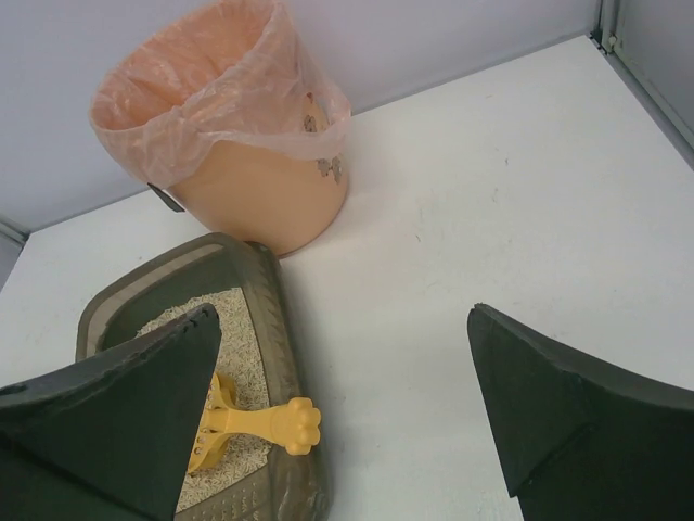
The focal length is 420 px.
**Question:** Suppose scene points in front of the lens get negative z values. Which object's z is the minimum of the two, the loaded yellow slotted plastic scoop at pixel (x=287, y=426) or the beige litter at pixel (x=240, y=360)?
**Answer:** the beige litter

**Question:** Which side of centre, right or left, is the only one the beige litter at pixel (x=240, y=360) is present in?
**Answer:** left

